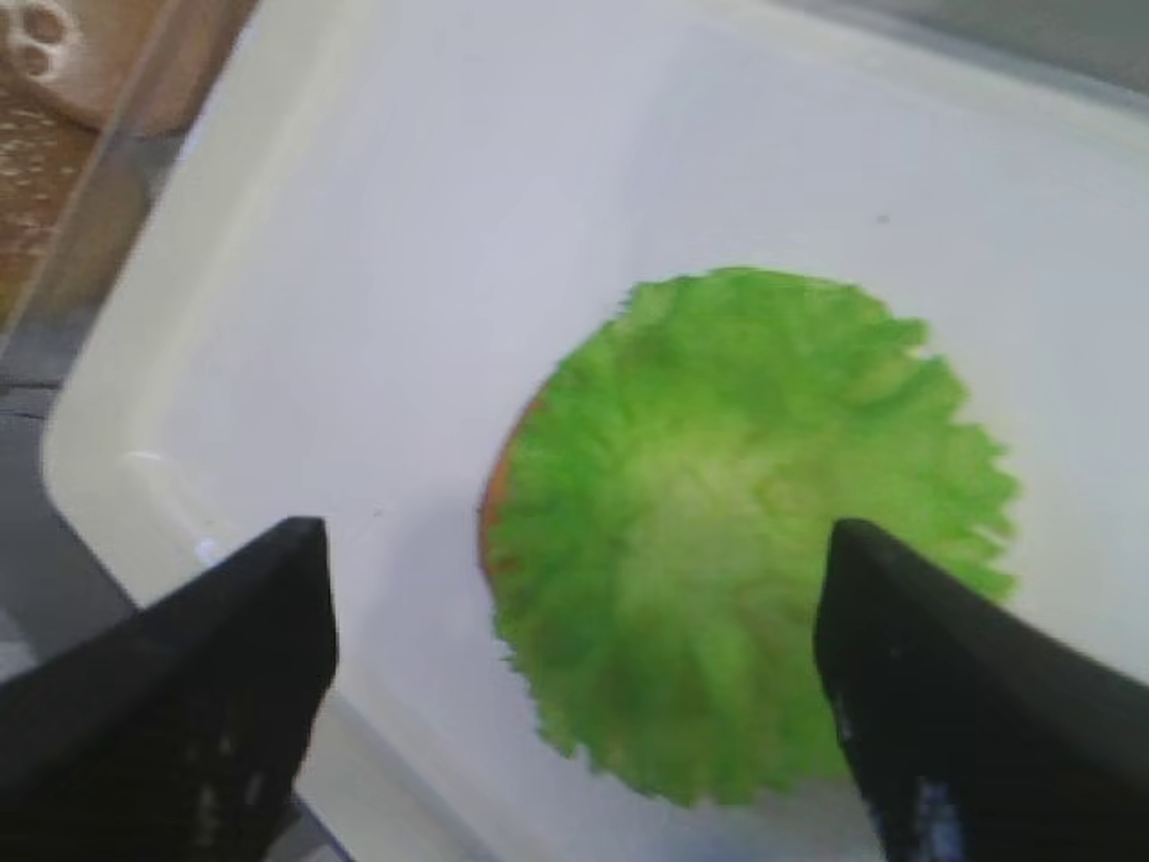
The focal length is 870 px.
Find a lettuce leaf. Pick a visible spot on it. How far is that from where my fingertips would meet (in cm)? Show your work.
Where the fingertips would meet: at (576, 583), depth ≈ 12.2 cm
Lettuce leaf: at (747, 532), depth ≈ 18.9 cm
Forward = object depth - fingertip depth = 18.9 - 12.2 = 6.7 cm
Right of the fingertips ≈ 3.7 cm
Down from the fingertips ≈ 0.3 cm
Distance = √(forward² + right² + down²) = √(6.7² + 3.7² + 0.3²) = 7.7 cm
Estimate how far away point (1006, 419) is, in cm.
18.7
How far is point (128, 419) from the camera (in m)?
0.320
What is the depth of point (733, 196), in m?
0.223
